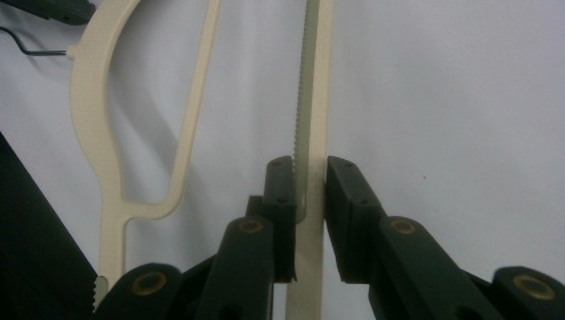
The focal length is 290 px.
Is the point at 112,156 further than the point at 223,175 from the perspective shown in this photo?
No

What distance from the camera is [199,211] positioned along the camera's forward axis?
0.159 meters

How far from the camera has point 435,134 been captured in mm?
169

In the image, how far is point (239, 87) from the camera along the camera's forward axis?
0.167 meters

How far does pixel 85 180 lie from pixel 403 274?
0.548 ft

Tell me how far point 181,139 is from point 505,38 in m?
0.204

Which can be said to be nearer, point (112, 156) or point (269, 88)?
point (112, 156)

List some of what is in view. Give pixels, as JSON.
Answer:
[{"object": "toothed bar", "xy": [309, 134]}]

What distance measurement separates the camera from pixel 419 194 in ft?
0.543

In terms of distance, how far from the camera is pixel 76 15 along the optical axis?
153 millimetres

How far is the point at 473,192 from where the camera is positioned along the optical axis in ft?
0.548

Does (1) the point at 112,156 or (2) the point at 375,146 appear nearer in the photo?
(1) the point at 112,156

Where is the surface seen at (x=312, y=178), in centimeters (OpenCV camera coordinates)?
(1.0, 0.6, 9.3)

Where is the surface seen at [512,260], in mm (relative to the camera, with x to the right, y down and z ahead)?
(132, 58, 164)

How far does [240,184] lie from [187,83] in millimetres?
65

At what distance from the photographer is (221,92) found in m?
0.166

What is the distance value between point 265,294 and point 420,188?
0.142m

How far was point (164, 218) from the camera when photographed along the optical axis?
0.157 meters
